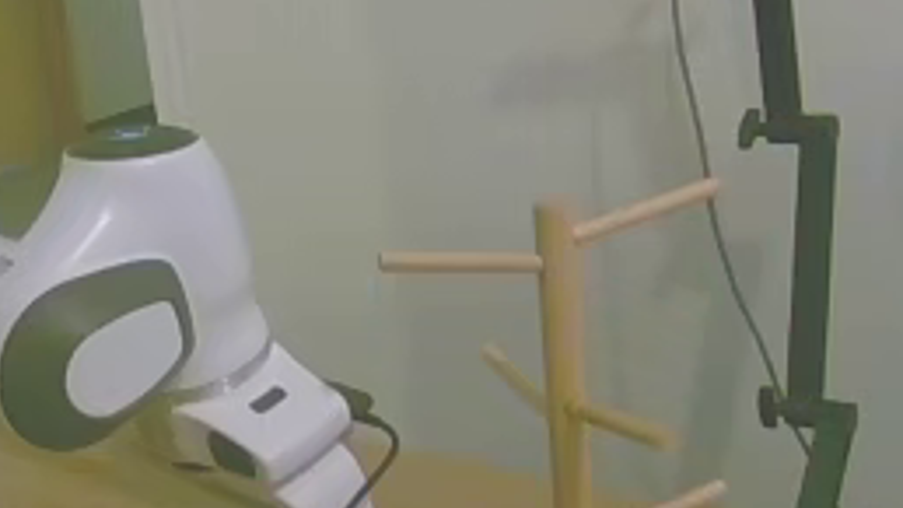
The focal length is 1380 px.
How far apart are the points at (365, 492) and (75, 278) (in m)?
0.199
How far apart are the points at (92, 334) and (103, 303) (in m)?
0.016
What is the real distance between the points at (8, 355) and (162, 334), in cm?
7.7
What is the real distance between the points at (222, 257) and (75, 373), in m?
0.108
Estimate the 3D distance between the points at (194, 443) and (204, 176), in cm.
14.2
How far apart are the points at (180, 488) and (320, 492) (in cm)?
12.7
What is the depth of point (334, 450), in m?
0.725
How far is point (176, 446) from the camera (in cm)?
73.6
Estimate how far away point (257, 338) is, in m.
0.736
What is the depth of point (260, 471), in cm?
69.9
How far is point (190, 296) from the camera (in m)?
0.698
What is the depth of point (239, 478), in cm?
72.7
